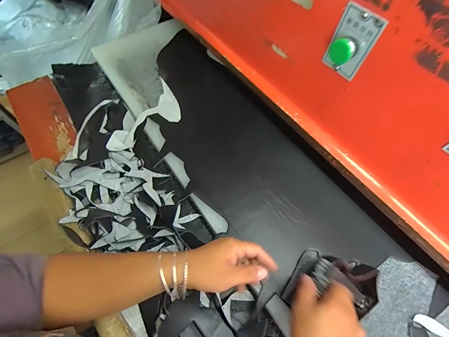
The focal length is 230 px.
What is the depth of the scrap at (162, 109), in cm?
53.2
